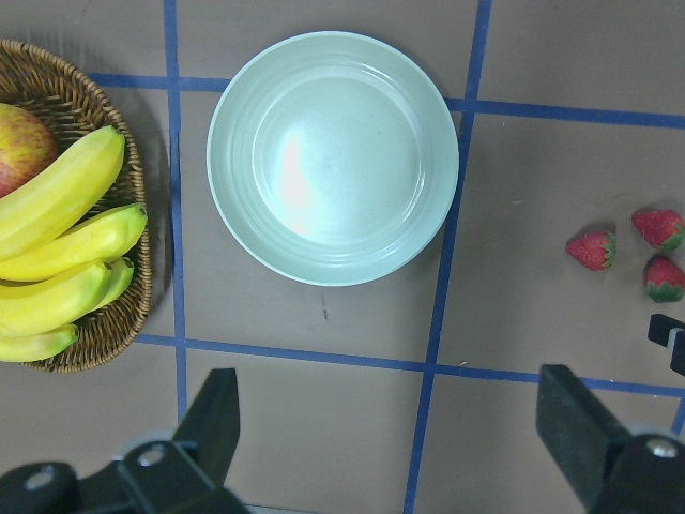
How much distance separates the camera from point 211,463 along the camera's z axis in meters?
0.12

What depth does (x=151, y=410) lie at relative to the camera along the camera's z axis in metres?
0.51

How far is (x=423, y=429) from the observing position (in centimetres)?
49.4

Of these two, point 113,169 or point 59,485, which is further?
point 113,169

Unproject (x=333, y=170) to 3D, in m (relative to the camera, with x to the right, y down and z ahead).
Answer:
(-0.015, -0.070, 0.414)

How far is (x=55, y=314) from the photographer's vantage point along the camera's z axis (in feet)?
1.26

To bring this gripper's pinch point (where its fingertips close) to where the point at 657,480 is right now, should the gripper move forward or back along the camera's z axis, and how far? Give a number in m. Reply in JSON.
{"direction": "back", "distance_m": 0.070}

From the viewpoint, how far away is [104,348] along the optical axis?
1.488 feet

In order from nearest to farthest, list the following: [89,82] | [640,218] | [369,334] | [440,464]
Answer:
[89,82] → [640,218] → [369,334] → [440,464]

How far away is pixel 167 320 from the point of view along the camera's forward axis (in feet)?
1.56

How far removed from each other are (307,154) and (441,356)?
0.723 ft

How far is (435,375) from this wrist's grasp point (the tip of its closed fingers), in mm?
331

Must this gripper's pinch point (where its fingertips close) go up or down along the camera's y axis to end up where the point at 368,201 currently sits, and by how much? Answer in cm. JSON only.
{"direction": "up", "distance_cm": 8.3}

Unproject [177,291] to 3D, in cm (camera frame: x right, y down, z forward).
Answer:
(-16.1, 3.4, 46.5)

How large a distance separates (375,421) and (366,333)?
9.7 cm

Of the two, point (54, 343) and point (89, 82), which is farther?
point (54, 343)

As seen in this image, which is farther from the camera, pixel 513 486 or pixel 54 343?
pixel 513 486

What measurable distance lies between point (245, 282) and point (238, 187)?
91 mm

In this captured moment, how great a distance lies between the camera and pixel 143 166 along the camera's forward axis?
429 millimetres

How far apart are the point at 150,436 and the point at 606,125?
20.36 inches

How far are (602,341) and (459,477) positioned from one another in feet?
0.65

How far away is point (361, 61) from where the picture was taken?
37.8cm

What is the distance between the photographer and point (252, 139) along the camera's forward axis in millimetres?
406

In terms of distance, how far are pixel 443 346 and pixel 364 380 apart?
8.3 centimetres

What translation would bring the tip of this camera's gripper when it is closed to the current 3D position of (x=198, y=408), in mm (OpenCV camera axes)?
(-48, -2, -40)

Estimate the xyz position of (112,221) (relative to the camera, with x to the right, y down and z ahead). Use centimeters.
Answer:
(-18.1, -2.6, 38.1)

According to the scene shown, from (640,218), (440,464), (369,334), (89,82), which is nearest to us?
(89,82)
